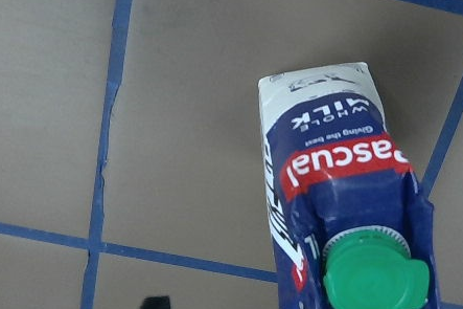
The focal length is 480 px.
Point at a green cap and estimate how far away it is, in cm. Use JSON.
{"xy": [374, 281], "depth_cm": 16.3}
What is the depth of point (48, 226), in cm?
37.6
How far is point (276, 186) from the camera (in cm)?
19.4
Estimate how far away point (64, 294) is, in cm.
40.1
